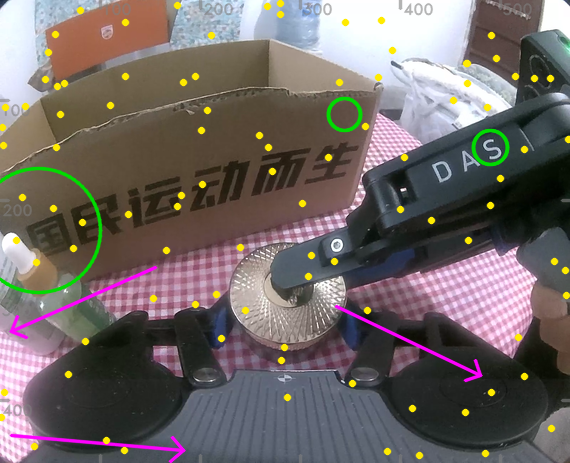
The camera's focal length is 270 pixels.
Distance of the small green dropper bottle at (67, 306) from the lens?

About 96 mm

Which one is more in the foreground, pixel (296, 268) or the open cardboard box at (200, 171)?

Pixel (296, 268)

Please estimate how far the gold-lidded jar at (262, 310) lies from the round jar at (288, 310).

About 12 mm

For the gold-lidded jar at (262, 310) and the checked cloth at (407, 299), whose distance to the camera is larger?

The checked cloth

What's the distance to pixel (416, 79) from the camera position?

About 505 mm

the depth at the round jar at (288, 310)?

About 115 mm

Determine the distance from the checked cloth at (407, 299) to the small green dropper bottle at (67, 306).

About 203 mm

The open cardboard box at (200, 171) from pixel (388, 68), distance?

About 2261 mm

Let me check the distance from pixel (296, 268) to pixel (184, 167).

About 79 mm

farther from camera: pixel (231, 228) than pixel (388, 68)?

No

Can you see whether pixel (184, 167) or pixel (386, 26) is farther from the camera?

Pixel (386, 26)

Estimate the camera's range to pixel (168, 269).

About 171 mm

